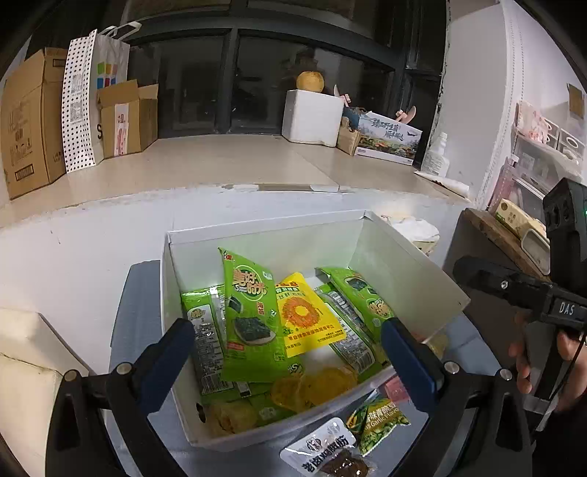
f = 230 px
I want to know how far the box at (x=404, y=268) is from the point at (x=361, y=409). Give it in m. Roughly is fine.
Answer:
approx 0.19 metres
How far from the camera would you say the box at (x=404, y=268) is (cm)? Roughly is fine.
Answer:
Around 28 centimetres.
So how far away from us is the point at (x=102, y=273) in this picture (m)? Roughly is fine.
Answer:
It's about 0.32 metres away.
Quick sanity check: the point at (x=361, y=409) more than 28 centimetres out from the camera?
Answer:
No.
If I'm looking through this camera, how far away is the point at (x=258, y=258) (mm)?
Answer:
289 millimetres or so.
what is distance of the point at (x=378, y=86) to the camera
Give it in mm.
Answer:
744 millimetres from the camera.
